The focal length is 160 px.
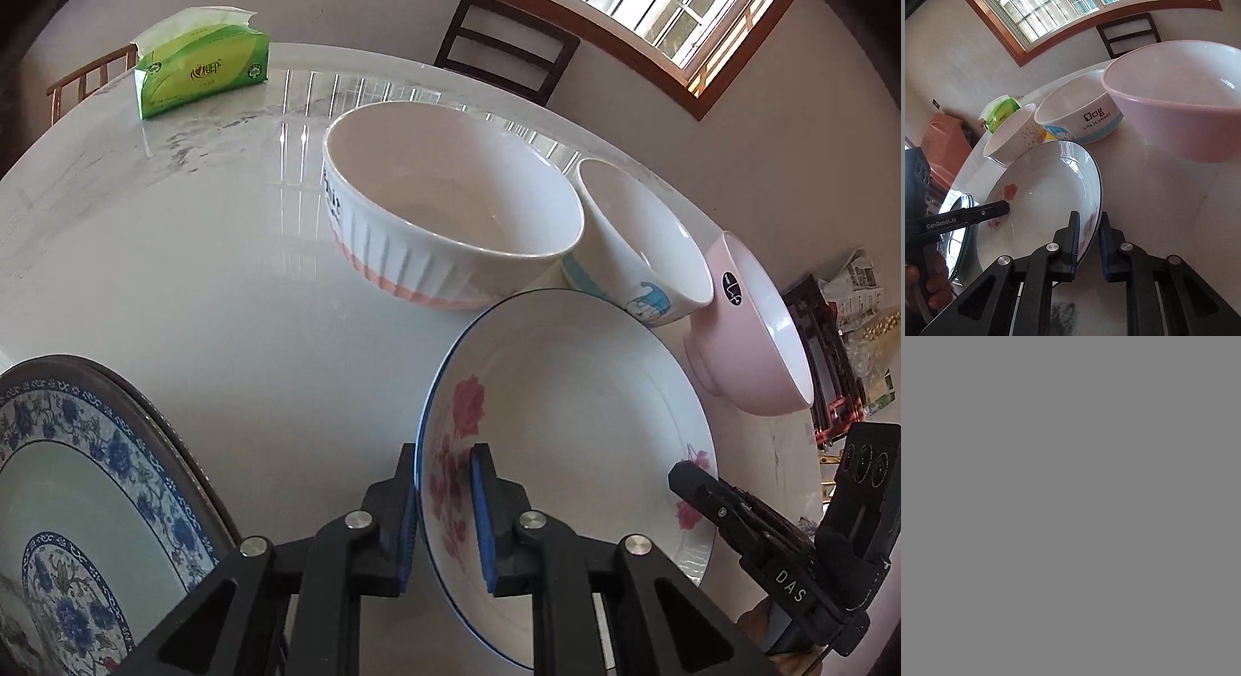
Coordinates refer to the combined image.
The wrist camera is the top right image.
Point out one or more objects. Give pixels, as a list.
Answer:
- pink bowl [1203,116]

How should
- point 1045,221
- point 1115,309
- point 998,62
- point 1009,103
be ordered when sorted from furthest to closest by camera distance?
1. point 998,62
2. point 1009,103
3. point 1045,221
4. point 1115,309

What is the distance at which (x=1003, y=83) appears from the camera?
49.77 inches

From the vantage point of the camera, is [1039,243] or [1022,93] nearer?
[1039,243]

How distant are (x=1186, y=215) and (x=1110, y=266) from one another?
73 millimetres

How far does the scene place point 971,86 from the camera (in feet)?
4.43

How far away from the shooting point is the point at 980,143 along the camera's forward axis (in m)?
0.62

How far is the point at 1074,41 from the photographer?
81.7cm

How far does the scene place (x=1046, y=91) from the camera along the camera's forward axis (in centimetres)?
50.7

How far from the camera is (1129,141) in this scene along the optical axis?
0.17 metres

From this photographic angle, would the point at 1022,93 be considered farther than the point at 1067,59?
Yes

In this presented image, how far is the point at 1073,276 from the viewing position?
6.4cm

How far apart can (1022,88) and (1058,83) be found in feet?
3.21

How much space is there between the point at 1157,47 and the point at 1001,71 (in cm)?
147.8

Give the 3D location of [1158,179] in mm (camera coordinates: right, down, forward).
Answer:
(74, 9, 123)

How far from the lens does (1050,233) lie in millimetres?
147

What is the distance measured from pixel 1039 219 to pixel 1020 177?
0.223 feet

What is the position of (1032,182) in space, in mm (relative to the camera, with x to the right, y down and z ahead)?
(-53, 18, 201)
